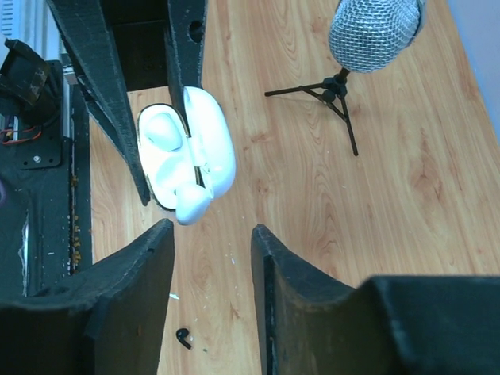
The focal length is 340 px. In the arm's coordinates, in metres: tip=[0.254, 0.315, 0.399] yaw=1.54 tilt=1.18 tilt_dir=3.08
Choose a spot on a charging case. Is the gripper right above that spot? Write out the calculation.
Charging case: at (187, 154)
Spot straight below the gripper: (203, 276)
Gap right in the picture ≈ -0.011 m
Gap up in the picture ≈ 0.034 m
Picture right, in the arm's axes = (cos(yaw), sin(yaw)) = (cos(1.54), sin(1.54)) = (0.031, 1.000)
Picture up, in the arm's axes = (-sin(yaw), cos(yaw)) = (-1.000, 0.031)
Move = gap right · picture right + gap up · picture up = -0.011 · (0.031, 1.000) + 0.034 · (-1.000, 0.031) = (-0.034, -0.010) m
Goal = tip + move = (0.254, 0.315) + (-0.034, -0.010) = (0.220, 0.305) m
Distance to move = √((-0.034)² + (-0.010)²) = 0.035 m
Lined up (within 0.02 m)? 0.035 ≥ 0.02, so no
